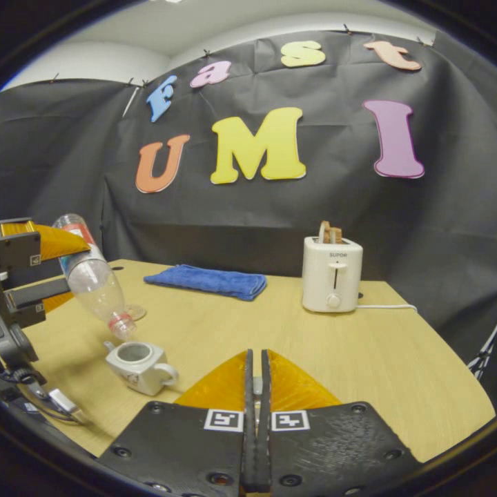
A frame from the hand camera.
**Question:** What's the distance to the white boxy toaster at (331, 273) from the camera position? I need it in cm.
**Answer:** 43 centimeters.

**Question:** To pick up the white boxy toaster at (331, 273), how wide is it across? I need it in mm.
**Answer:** 127 millimeters.

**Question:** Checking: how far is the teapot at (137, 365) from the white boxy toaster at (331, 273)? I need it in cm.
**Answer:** 38 centimeters.

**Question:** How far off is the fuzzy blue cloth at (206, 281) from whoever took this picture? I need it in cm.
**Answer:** 62 centimeters.

